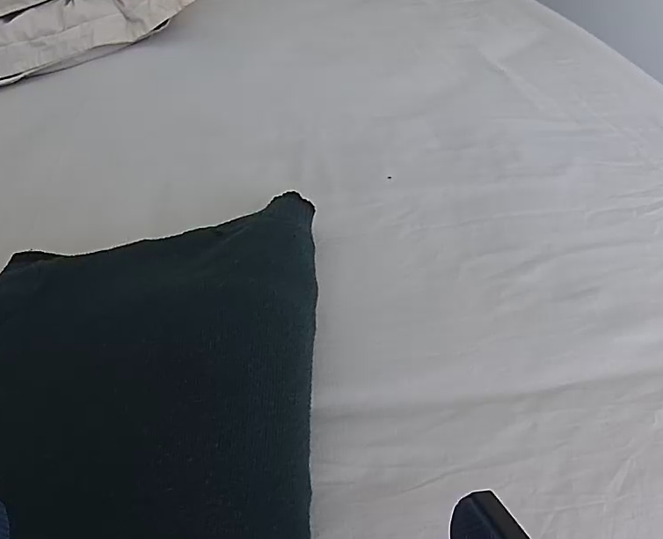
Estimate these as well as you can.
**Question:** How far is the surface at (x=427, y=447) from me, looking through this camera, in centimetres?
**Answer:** Around 28.9 centimetres

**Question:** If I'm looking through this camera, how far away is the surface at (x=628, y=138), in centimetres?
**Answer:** Around 58.9 centimetres

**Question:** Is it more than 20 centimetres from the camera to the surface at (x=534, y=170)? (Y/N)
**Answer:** Y

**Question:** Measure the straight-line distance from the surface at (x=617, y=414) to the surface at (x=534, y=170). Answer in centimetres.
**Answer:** Around 28.3 centimetres

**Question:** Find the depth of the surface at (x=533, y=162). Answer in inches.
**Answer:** Around 21.0 inches

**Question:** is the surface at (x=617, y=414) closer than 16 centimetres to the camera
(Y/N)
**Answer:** N

